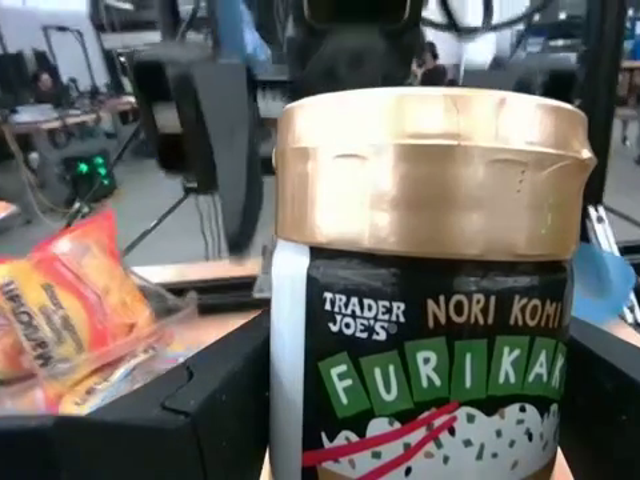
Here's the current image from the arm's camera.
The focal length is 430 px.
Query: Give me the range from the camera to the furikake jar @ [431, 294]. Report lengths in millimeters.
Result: Close to 65 millimeters.
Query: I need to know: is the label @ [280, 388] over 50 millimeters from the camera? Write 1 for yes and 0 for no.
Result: 1
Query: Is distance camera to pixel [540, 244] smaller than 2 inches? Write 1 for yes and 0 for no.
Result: 0
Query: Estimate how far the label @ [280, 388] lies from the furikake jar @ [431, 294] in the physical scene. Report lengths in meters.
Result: ~0.032 meters
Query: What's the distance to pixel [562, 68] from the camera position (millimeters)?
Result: 163 millimeters, roughly.
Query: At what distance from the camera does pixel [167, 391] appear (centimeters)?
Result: Looks like 6.7 centimeters.
